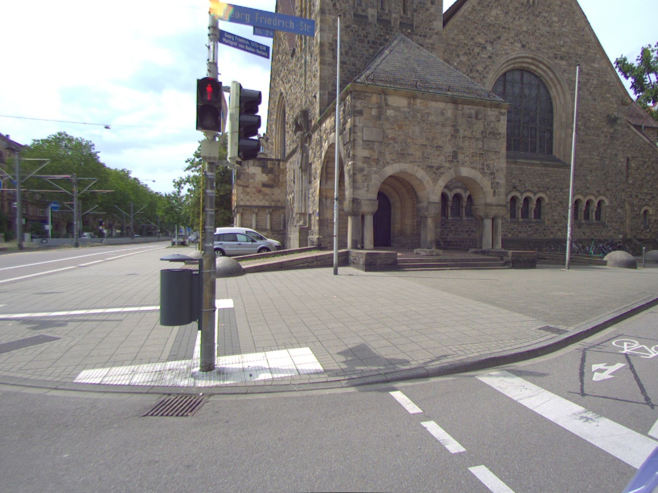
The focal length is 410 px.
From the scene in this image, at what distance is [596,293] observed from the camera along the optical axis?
962cm

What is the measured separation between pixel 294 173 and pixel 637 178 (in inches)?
1017

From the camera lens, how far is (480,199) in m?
17.4

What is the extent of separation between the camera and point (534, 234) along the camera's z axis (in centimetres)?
2608

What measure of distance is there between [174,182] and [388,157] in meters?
40.6

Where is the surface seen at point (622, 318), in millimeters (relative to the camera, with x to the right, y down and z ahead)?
(5372, 1265, 7276)

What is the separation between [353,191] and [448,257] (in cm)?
431

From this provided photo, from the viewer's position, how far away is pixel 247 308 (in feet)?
26.2

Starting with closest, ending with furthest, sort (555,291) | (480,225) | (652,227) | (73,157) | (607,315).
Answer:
(607,315) < (555,291) < (480,225) < (652,227) < (73,157)

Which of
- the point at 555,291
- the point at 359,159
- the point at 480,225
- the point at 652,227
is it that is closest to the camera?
the point at 555,291

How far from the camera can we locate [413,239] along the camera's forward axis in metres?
21.8

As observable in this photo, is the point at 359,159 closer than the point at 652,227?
Yes

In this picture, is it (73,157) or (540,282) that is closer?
(540,282)

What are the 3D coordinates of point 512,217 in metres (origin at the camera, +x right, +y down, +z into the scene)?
(11.85, -1.82, 25.84)

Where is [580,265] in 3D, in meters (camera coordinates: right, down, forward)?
(10.66, 0.77, 16.87)

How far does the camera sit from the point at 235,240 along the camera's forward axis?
22589 mm

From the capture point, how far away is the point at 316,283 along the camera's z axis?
35.8 feet

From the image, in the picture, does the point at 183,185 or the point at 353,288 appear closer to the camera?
the point at 353,288

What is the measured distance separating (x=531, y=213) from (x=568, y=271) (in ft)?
44.4

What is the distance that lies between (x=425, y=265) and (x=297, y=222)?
13159mm

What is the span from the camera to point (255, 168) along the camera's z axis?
29.9 m

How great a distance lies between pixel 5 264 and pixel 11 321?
49.9 feet

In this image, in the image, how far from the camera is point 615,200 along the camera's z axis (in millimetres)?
27755
